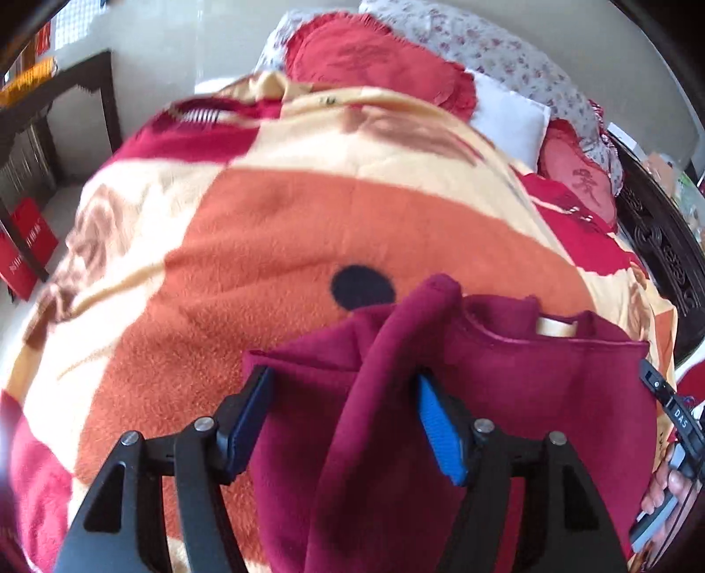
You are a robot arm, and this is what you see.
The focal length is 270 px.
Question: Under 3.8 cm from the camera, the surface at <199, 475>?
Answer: nope

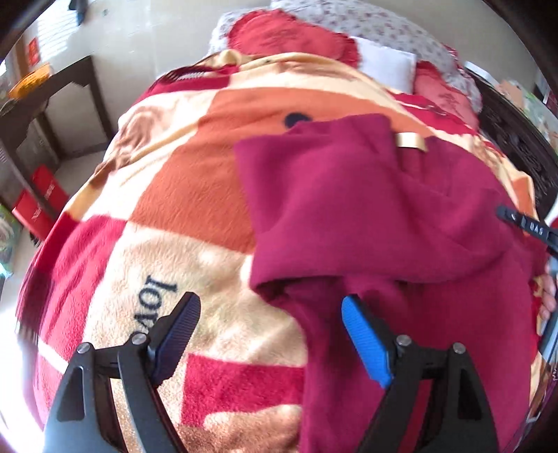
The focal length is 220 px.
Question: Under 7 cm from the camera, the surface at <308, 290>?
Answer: nope

